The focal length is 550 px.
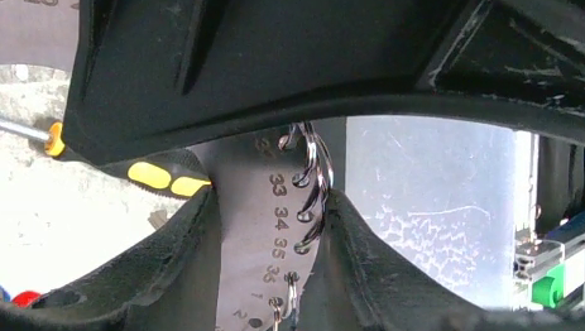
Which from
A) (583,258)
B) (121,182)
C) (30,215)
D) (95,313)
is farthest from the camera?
(583,258)

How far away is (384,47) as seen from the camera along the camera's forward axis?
0.284 ft

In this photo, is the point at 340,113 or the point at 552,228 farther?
the point at 552,228

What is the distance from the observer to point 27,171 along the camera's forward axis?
10.82 inches

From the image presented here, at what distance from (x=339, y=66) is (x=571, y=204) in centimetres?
106.1

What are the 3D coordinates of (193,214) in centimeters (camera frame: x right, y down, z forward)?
(-2.1, 1.0, 11.8)

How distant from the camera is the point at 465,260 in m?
0.638

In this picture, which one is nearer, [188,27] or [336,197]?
[188,27]

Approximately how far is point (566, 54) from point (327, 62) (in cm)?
3.7

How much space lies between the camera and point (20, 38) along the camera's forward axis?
0.119 meters

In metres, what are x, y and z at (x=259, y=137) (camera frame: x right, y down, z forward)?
(-0.008, -0.007, 0.130)

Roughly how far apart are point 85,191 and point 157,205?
0.047 metres

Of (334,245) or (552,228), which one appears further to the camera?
(552,228)

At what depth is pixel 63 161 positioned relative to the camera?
0.923 ft

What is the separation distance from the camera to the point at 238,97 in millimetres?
102

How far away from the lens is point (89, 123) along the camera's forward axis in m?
0.120

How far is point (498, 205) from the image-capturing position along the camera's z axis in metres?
0.697

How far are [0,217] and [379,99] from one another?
0.244 m

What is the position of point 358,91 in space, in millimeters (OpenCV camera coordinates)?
(11, -12, 87)

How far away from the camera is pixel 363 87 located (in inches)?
3.46

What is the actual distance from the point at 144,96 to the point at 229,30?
25mm

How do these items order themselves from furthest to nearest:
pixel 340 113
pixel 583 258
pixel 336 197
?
pixel 583 258
pixel 336 197
pixel 340 113

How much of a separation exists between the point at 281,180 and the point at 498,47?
0.067 meters
